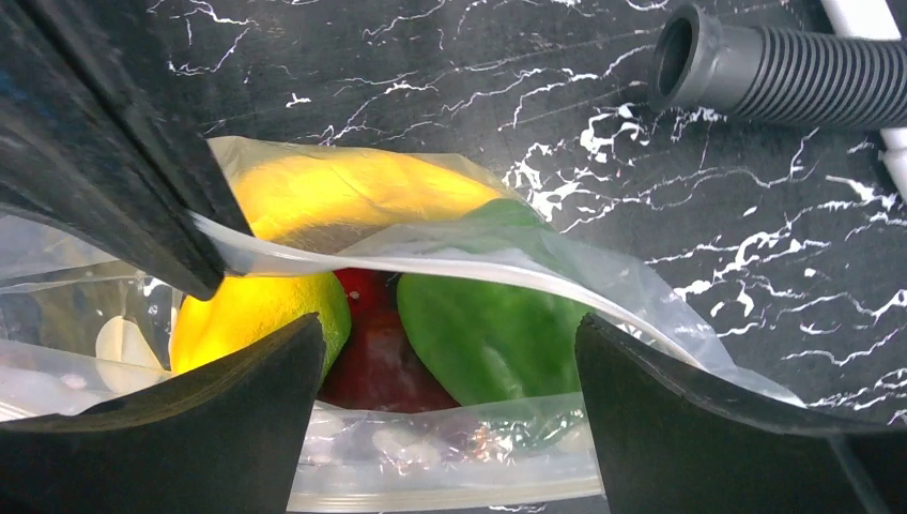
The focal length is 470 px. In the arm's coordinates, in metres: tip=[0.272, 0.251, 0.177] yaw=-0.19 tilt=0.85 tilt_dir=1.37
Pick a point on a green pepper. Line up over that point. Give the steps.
Green pepper: pixel (489, 331)
Spot straight below the gripper: (447, 308)
Error right in the image ≈ 0.016 m
Error up in the image ≈ -0.008 m
Image right, in the arm's axes = (cos(yaw), sin(yaw)) = (cos(-0.19), sin(-0.19)) = (0.982, -0.189)
Image up, in the arm's axes = (-sin(yaw), cos(yaw)) = (0.189, 0.982)
Move = error right * image right + error up * image up = 0.016 * (0.982, -0.189) + (-0.008) * (0.189, 0.982) = (0.014, -0.011) m
Goal = tip + move = (0.272, 0.251) + (0.014, -0.011) = (0.286, 0.240) m
Distance to move = sqrt(0.014^2 + (-0.011)^2) = 0.018 m
Lined up before the move (within 0.02 m)? 0.018 < 0.02, so yes
